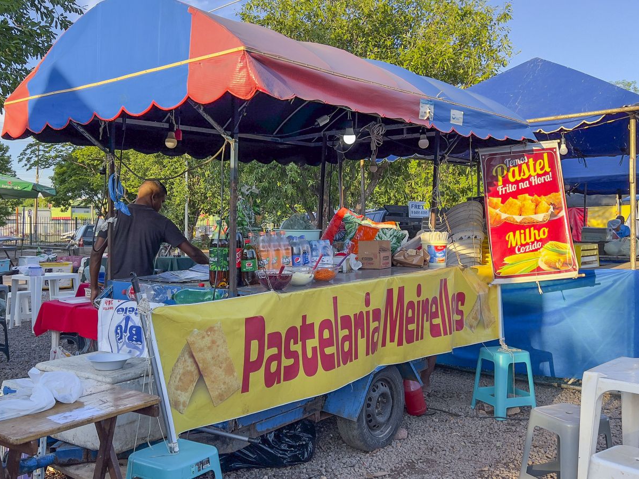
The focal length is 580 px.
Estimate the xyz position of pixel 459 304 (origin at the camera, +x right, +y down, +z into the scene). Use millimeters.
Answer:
(1320, 617, 5547)

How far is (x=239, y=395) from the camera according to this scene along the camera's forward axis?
3.32m

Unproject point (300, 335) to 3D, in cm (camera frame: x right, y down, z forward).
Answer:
(-13, 62, 375)

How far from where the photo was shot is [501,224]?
244 inches

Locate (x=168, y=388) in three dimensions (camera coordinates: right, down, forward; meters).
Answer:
(-0.76, 0.75, 2.90)

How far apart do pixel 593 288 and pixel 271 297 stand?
4097 millimetres

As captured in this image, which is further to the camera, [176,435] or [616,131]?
[616,131]

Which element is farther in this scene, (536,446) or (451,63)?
(451,63)

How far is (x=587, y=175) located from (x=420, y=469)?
990 centimetres

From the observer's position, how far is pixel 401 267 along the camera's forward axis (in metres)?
5.38

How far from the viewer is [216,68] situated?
3322mm

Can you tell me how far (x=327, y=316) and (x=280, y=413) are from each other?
2.33 ft

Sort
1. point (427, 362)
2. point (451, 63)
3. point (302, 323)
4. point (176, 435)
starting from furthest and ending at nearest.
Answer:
point (451, 63), point (427, 362), point (302, 323), point (176, 435)

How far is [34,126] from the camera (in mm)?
4198

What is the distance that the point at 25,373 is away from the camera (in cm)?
635

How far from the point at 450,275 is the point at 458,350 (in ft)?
5.16

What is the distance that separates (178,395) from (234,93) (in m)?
1.65

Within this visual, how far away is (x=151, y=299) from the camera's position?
12.9 ft

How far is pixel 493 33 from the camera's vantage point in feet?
45.5

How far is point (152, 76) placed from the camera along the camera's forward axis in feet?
11.7

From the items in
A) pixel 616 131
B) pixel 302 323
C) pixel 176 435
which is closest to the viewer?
pixel 176 435

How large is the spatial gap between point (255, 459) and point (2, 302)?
201 inches

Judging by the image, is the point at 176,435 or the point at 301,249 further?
the point at 301,249
